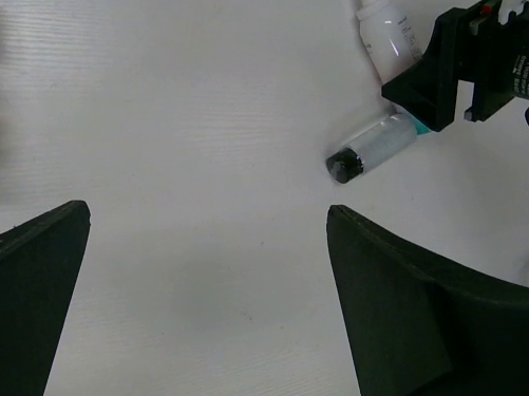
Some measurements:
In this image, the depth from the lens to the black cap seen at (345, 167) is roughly 38.2 centimeters.
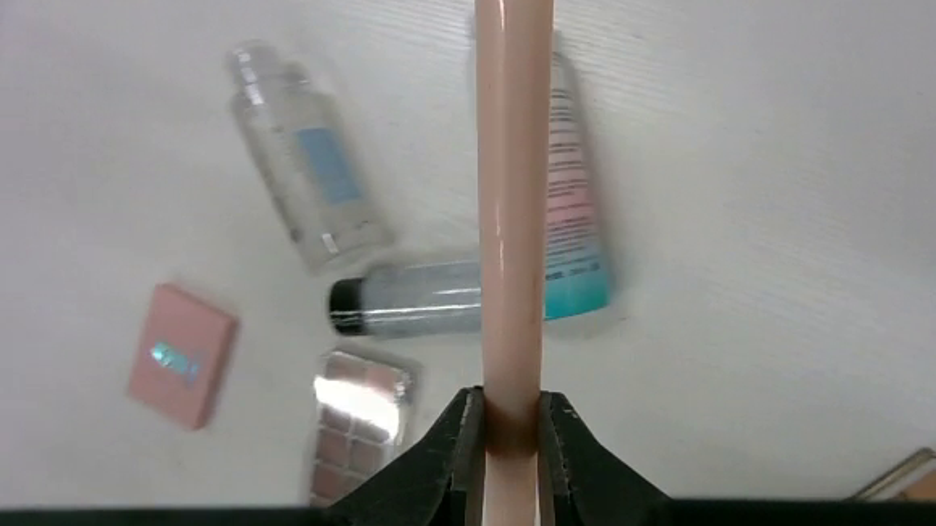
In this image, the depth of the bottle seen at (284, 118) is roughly 29.9 centimeters.
